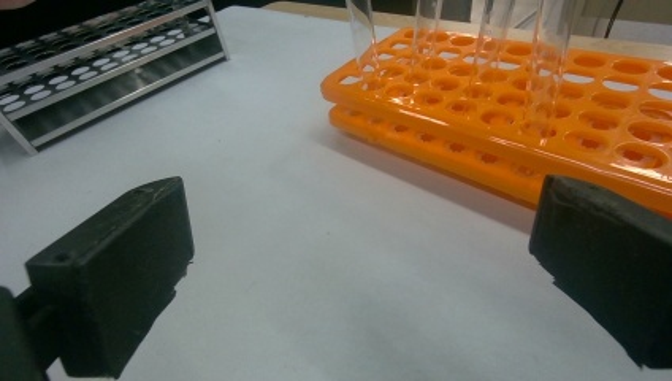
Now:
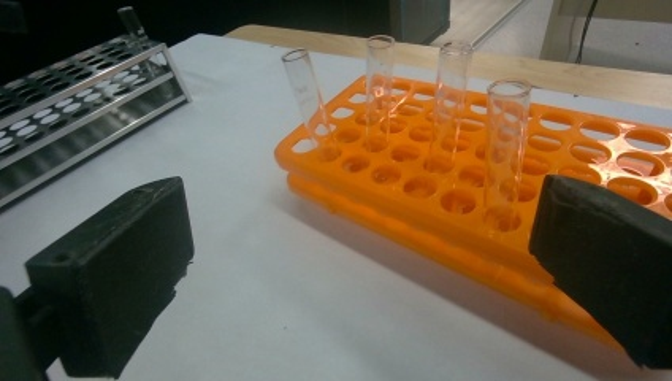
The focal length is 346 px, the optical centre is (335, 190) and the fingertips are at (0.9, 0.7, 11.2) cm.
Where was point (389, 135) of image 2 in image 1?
[430, 71]
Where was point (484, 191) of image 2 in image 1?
[523, 109]
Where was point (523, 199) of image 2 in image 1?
[560, 116]
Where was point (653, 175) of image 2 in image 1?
out of view
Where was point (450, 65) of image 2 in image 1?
out of view
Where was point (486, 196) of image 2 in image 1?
[525, 113]
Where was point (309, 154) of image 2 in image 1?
[355, 85]
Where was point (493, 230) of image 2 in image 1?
[531, 137]
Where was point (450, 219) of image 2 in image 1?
[490, 129]
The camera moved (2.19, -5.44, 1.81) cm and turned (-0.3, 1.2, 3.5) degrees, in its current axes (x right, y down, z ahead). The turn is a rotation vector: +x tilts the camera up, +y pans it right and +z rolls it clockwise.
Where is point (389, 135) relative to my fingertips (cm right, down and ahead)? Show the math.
In image 1: (430, 71)
Lens distortion: small
Without the rotation = (430, 71) rotated by (0.3, -1.2, -3.5) degrees = (415, 64)
Disparity in y = 64 − 135 = -71 px
Pixels from centre = 64 − 190 = -126 px
Depth = (focal length × move down − pixels from centre × move ahead) ÷ disparity = (346 × (-5.44) − (-126) × 1.81) ÷ (-71) = (-1882.24 − (-228.06)) ÷ (-71) = -1654.18 ÷ (-71) = 23.3 cm
Right of the camera = (x − centre x) × depth ÷ focal length = (389 − 335) × 23.3 ÷ 346 = 3.6 cm
Down from the camera = (y − centre y) × depth ÷ focal length = (135 − 190) × 23.3 ÷ 346 = -3.7 cm
From the fingertips = (right, down, depth) − fingertips = (3.6, -3.7, 23.3) − (0.9, 0.7, 11.2) = (2.7, -4.4, 12.1) cm
Between the fingers? no
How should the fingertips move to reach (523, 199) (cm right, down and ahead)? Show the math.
In image 1: (560, 116)
Lens distortion: small
Without the rotation = (560, 116) rotated by (0.3, -1.2, -3.5) degrees = (545, 102)
Disparity in y = 102 − 199 = -97 px
Pixels from centre = 102 − 190 = -88 px
Depth = (focal length × move down − pixels from centre × move ahead) ÷ disparity = (346 × (-5.44) − (-88) × 1.81) ÷ (-97) = (-1882.24 − (-159.28)) ÷ (-97) = -1722.96 ÷ (-97) = 17.8 cm
Right of the camera = (x − centre x) × depth ÷ focal length = (523 − 335) × 17.8 ÷ 346 = 9.7 cm
Down from the camera = (y − centre y) × depth ÷ focal length = (199 − 190) × 17.8 ÷ 346 = 0.5 cm
From the fingertips = (right, down, depth) − fingertips = (9.7, 0.5, 17.8) − (0.9, 0.7, 11.2) = (8.8, -0.2, 6.6) cm
Between the fingers? no
